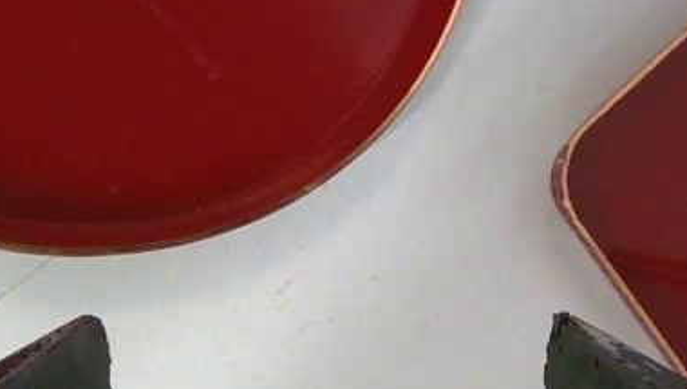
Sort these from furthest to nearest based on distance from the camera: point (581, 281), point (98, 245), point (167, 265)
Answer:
point (581, 281)
point (167, 265)
point (98, 245)

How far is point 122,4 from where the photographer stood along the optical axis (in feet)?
0.972

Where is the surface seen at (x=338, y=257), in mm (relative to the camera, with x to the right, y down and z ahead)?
(-2, 26, 318)

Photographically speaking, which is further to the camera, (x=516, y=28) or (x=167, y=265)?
(x=516, y=28)

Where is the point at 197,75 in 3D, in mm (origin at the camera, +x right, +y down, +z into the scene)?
(-56, -46, 303)

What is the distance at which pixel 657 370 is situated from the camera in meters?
0.113

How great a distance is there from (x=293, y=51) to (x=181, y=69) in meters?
0.045

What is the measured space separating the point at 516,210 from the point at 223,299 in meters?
0.133

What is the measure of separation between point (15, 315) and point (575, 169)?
0.239 meters

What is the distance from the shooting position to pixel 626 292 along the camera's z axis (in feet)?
1.114

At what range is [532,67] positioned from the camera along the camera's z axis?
1.142 feet

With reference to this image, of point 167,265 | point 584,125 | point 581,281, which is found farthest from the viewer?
point 581,281

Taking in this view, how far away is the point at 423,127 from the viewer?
1.088 feet

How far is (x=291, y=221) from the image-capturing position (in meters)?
0.314

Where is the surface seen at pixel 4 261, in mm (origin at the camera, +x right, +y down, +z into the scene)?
(-125, 25, 282)

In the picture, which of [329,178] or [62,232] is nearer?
[62,232]

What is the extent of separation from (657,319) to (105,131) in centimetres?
25.6

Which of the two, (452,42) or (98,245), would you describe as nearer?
(98,245)

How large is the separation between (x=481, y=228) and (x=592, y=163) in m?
0.060

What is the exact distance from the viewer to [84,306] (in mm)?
289

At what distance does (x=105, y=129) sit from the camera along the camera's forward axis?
0.957 ft

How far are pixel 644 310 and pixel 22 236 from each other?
0.878ft

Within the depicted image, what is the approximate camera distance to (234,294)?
0.305m
